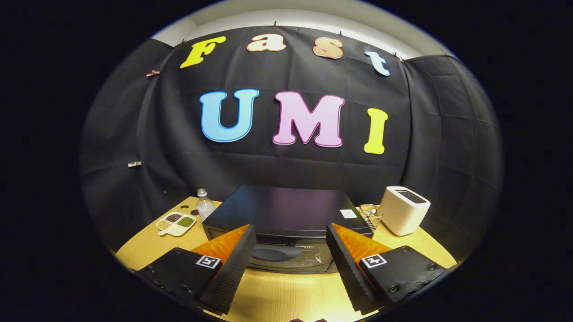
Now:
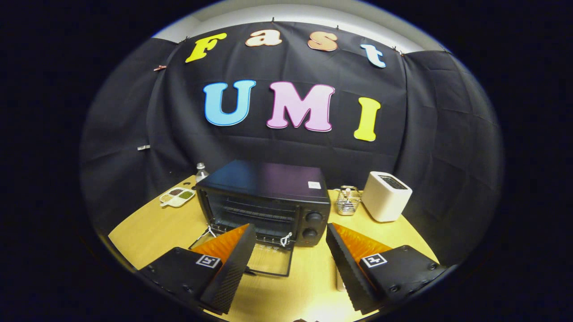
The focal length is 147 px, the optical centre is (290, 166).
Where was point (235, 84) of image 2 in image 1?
[236, 93]
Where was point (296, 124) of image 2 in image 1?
[305, 140]
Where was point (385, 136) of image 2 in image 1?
[392, 147]
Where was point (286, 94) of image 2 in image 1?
[293, 105]
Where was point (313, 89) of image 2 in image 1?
[322, 100]
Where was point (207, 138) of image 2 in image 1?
[204, 156]
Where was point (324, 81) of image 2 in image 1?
[333, 91]
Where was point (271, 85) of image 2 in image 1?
[276, 95]
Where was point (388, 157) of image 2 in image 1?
[395, 169]
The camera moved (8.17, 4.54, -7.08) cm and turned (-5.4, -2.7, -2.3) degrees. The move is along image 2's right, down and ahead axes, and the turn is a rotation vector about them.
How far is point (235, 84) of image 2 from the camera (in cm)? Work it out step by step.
Match in image 1: (236, 93)
Lens distortion: too large to triangulate
Depth ≈ 66.6 cm
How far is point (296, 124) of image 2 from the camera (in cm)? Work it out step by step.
Match in image 1: (305, 140)
Lens distortion: too large to triangulate
Depth ≈ 76.4 cm
